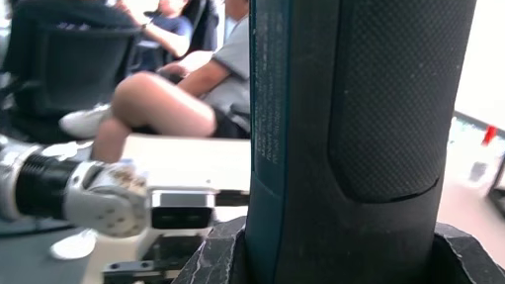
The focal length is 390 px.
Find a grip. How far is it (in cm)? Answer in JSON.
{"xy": [360, 31], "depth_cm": 5.4}
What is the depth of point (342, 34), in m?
0.06
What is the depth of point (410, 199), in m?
0.07
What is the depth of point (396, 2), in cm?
5.4
